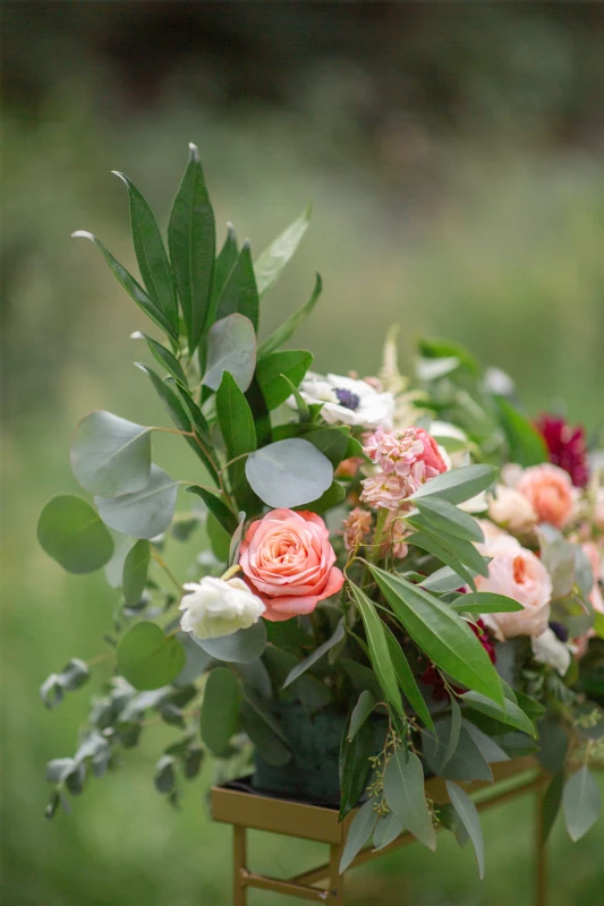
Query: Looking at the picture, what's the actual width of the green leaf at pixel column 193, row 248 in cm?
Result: 2.8
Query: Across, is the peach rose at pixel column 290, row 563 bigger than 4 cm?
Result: yes
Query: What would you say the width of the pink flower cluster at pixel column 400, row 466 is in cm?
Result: 5.8
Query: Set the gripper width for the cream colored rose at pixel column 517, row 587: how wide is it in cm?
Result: 7.2
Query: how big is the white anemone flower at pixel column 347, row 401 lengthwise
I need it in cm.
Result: 6.8
